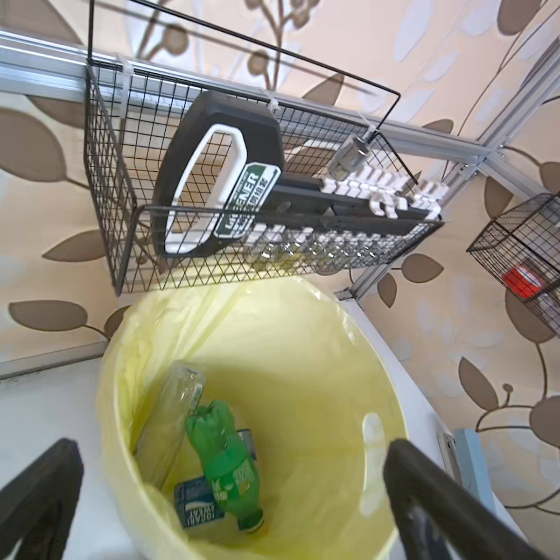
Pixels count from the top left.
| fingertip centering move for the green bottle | left: 0 cm, down: 28 cm |
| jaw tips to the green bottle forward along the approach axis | 18 cm |
